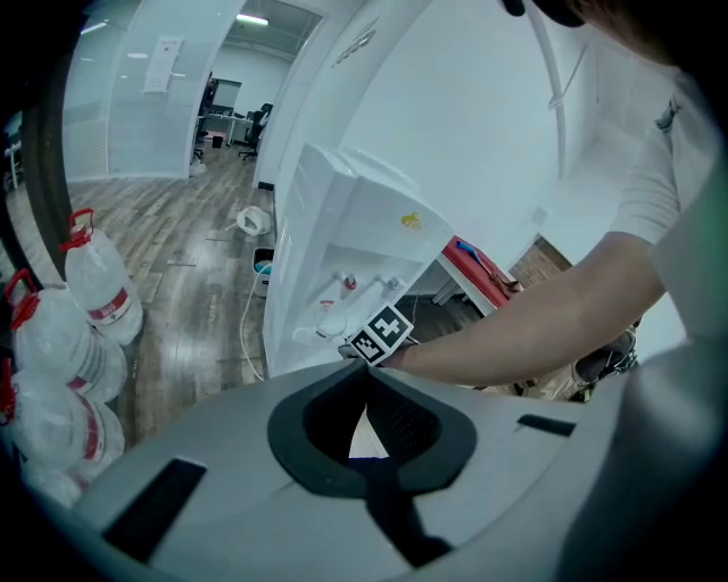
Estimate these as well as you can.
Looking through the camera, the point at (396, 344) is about 26.2 centimetres away.
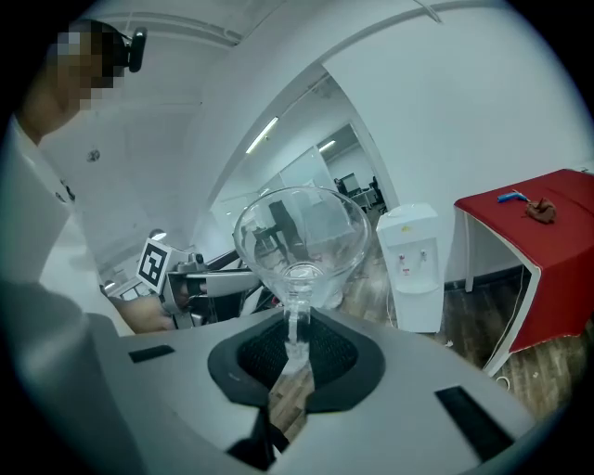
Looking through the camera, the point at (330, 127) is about 241.1 centimetres away.
